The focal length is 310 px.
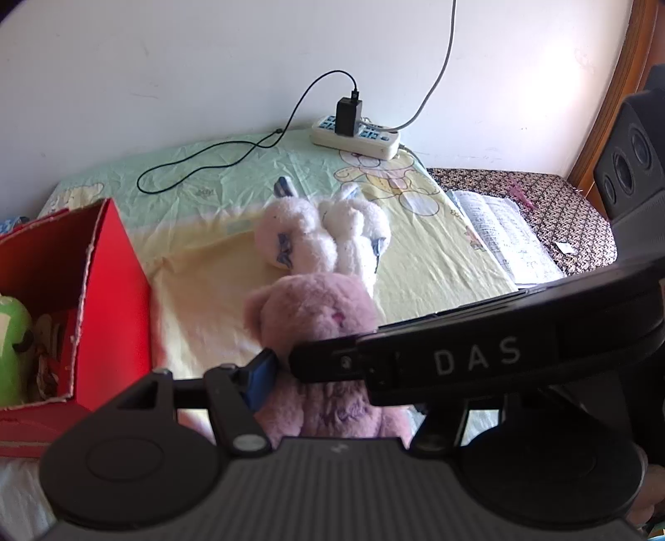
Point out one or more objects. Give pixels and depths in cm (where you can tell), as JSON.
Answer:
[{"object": "pink plush bear", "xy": [316, 316], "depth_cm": 13.3}, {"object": "power strip", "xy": [358, 139], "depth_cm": 53.0}, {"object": "white plush bunny", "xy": [325, 237], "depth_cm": 28.5}, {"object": "open book", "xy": [503, 237], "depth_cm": 62.0}, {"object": "black speaker", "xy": [628, 154]}, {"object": "green plush", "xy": [13, 354]}]

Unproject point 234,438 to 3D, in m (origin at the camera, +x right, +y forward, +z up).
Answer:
(-0.025, 0.061, -0.037)

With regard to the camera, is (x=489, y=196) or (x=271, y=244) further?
(x=489, y=196)

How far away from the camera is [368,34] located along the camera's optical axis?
0.480m

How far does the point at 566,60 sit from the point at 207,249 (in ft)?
3.602

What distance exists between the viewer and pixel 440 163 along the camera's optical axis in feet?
2.652

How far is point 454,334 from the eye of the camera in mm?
62

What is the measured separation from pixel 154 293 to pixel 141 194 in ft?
0.757

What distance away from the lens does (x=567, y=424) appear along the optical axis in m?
0.056

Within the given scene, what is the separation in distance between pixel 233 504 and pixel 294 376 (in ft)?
0.315

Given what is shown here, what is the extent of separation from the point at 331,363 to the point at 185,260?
287 mm

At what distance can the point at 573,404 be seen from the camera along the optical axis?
65mm

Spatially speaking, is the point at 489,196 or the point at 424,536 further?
the point at 489,196

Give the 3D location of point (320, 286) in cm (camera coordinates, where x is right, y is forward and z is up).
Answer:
(-1.0, 14.2, -0.5)

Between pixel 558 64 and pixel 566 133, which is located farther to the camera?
pixel 566 133

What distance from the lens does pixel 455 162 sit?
0.821 m

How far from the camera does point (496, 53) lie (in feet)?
1.837

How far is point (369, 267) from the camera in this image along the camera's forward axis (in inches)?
11.57
